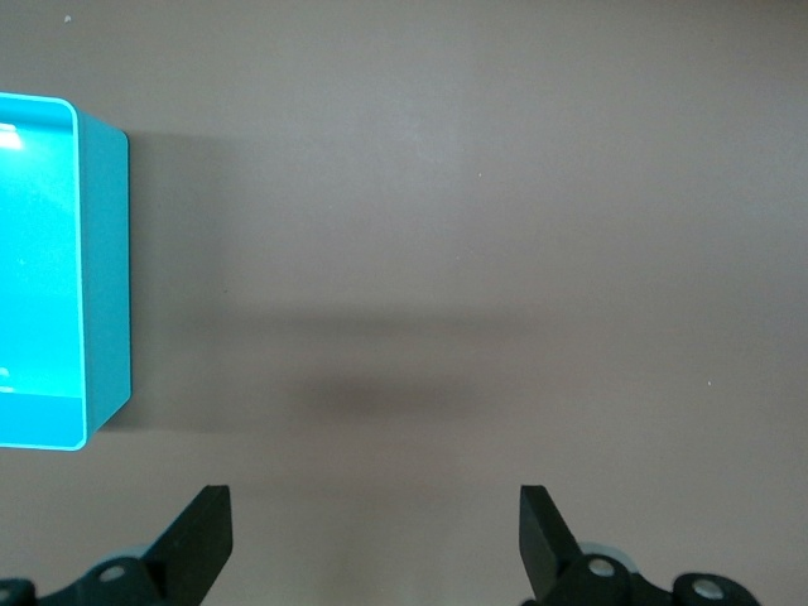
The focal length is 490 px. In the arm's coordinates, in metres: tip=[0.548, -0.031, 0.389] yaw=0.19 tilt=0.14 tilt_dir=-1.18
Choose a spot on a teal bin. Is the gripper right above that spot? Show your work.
Teal bin: at (107, 278)
Spot straight below the gripper: (388, 287)
Gap right in the picture ≈ -0.277 m
Gap up in the picture ≈ 0.026 m
Picture right, in the arm's axes = (cos(yaw), sin(yaw)) = (cos(0.19), sin(0.19)) = (0.982, 0.189)
Picture up, in the arm's axes = (-sin(yaw), cos(yaw)) = (-0.189, 0.982)
Move = gap right × picture right + gap up × picture up = -0.277 × (0.982, 0.189) + 0.026 × (-0.189, 0.982) = (-0.277, -0.027) m
Target = tip + move = (0.548, -0.031) + (-0.277, -0.027) = (0.271, -0.058) m
Distance to move = √((-0.277)² + (-0.027)²) = 0.278 m
Lined up (within 0.02 m)? 0.278 ≥ 0.02, so no
